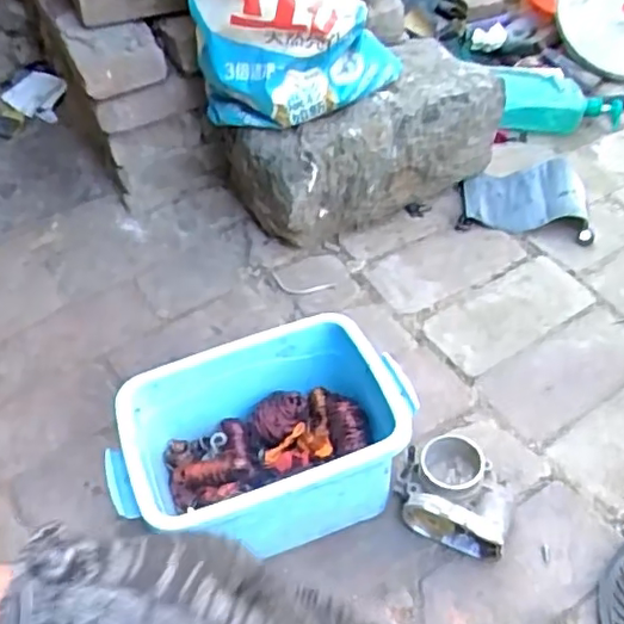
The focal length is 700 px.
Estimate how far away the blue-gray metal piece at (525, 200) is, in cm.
105.5
